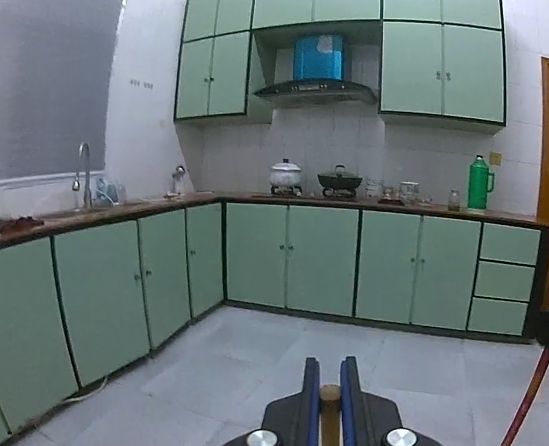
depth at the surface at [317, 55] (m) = 2.39
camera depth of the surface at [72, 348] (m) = 1.35
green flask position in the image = [479, 184]
